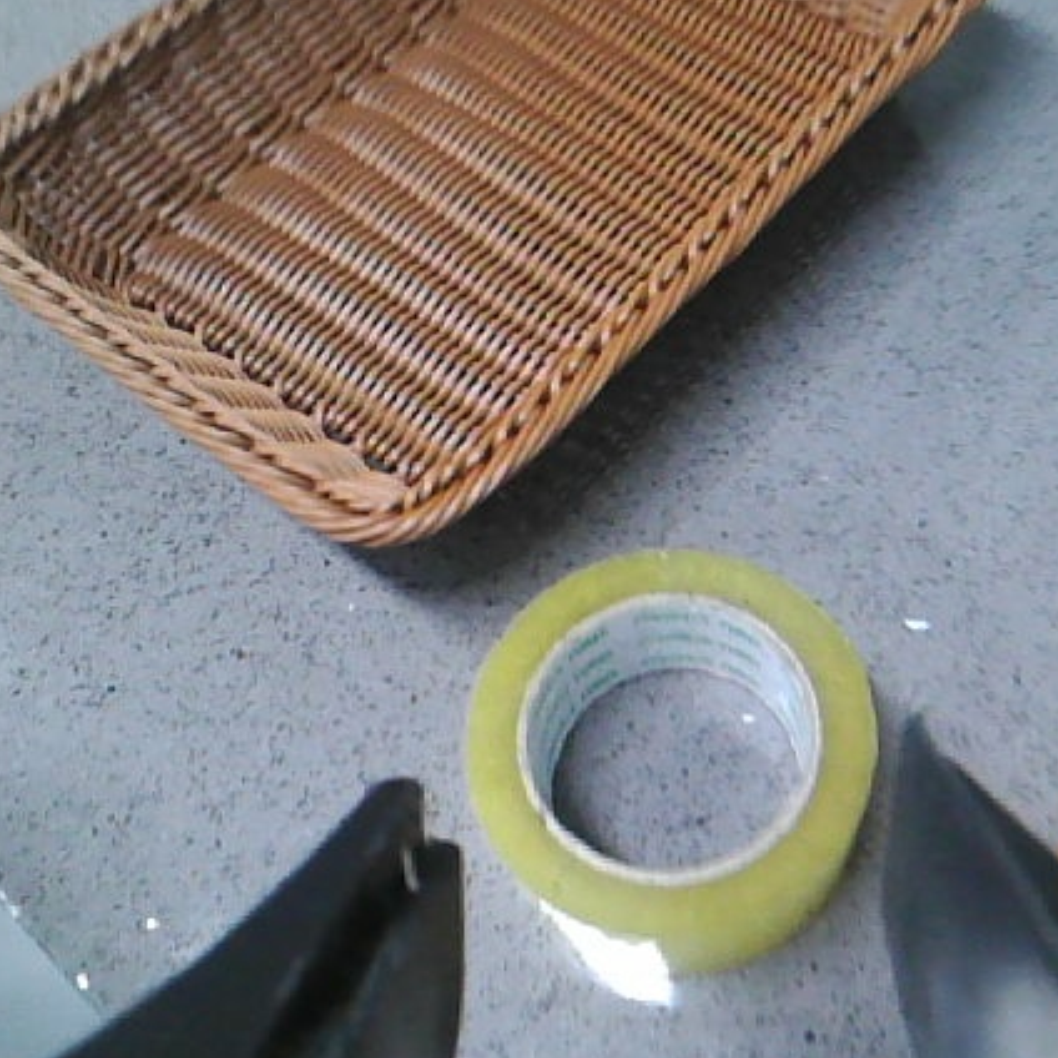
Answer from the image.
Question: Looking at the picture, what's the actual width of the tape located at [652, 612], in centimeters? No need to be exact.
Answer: ~11 centimeters

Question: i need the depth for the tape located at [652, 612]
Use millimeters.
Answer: ~352 millimeters

